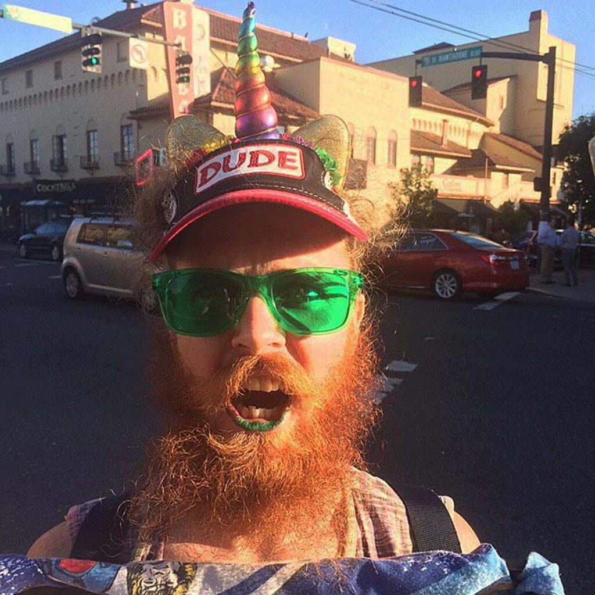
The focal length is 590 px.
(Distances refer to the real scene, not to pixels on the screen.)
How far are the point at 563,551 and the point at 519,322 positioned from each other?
6.86 m

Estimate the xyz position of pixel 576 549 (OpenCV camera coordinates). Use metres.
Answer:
(1.43, 1.29, 3.00)

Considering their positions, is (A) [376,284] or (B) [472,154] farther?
(B) [472,154]

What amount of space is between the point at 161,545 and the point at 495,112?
48883 millimetres

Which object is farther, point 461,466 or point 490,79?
point 490,79

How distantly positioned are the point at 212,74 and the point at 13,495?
2714cm

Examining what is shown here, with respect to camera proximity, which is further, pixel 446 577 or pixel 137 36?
pixel 137 36

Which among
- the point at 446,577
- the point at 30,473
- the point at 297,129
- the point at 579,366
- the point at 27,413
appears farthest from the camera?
the point at 579,366

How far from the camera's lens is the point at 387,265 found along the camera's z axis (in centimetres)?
1203

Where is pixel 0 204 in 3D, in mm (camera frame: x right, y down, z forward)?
(-18415, -5742, 36344)

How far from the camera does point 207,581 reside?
87 centimetres

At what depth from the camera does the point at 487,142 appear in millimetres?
41844

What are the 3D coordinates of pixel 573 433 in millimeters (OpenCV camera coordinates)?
(2192, 1079, 4664)

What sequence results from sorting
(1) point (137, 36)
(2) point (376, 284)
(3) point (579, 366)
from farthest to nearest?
1. (1) point (137, 36)
2. (3) point (579, 366)
3. (2) point (376, 284)

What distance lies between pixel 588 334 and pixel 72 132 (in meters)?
30.4

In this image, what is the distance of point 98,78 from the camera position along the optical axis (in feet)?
98.7

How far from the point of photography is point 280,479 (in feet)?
3.43

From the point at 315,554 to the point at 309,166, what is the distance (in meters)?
0.72

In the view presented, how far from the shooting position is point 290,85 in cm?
2686

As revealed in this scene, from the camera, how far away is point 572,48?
50469mm

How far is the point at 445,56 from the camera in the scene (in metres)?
14.8

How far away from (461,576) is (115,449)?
152 inches

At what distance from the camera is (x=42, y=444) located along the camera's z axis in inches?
174
